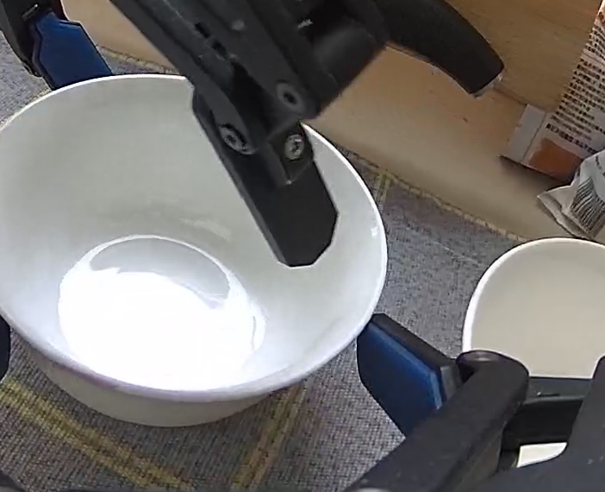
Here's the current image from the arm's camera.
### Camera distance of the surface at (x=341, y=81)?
About 89 millimetres.

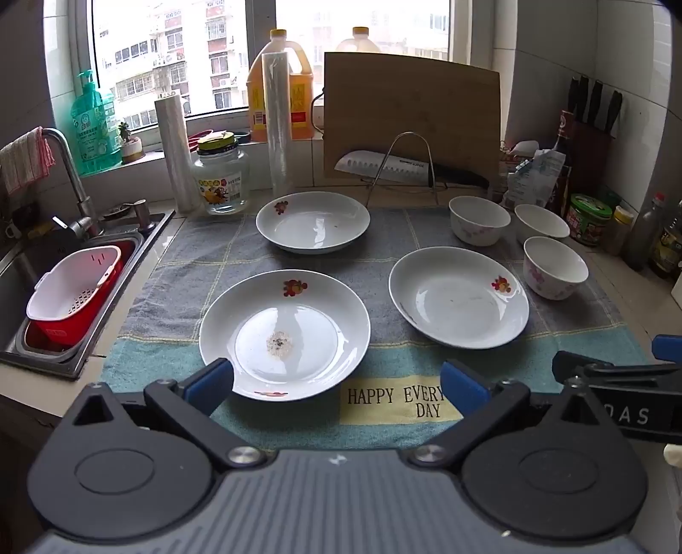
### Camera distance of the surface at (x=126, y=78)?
About 564 millimetres.

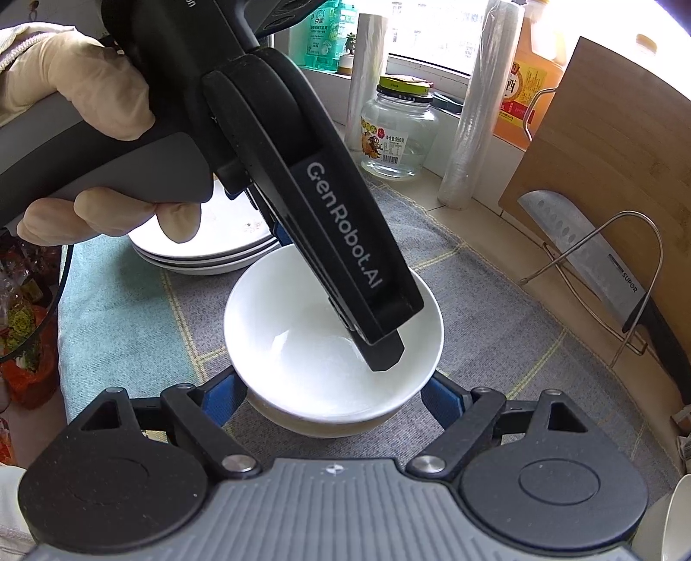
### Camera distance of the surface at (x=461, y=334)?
About 260 millimetres.

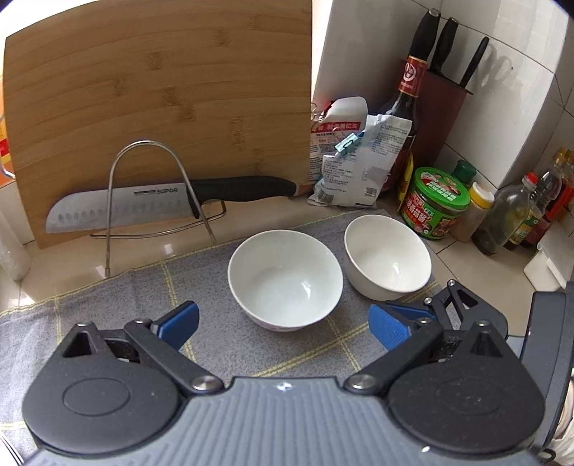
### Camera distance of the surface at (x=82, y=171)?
About 202 millimetres.

